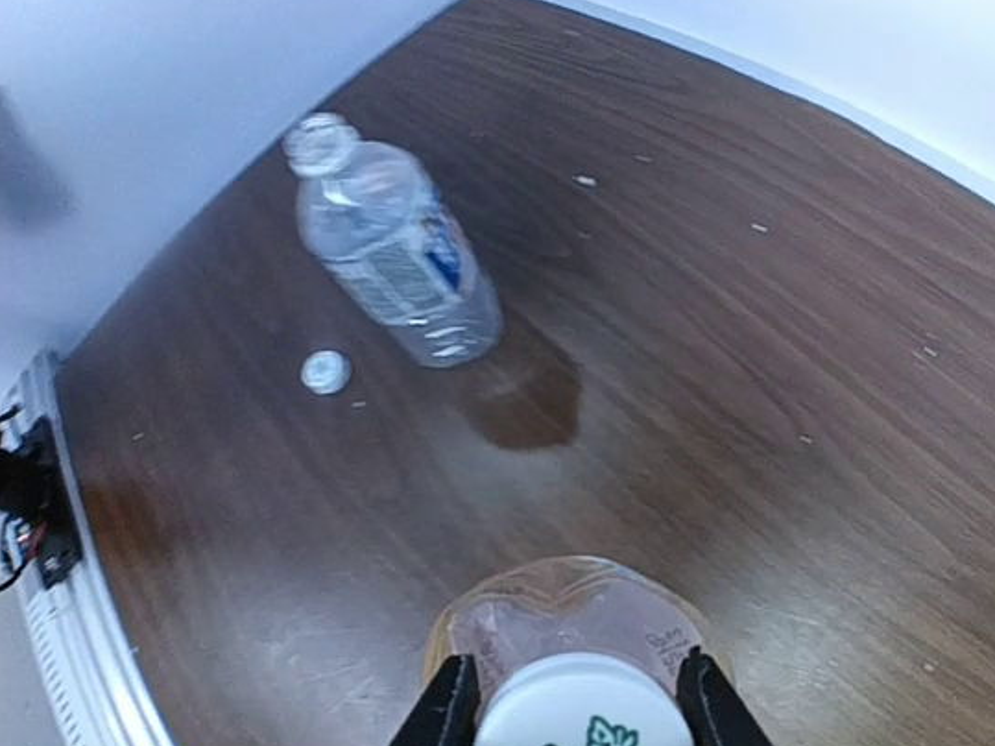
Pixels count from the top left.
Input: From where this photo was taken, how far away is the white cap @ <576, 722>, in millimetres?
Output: 69 mm
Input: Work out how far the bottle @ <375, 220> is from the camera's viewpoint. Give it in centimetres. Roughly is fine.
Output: 30 cm
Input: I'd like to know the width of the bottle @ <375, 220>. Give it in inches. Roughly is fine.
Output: 3 in
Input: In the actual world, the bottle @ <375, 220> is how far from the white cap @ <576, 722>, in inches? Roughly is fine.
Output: 11 in
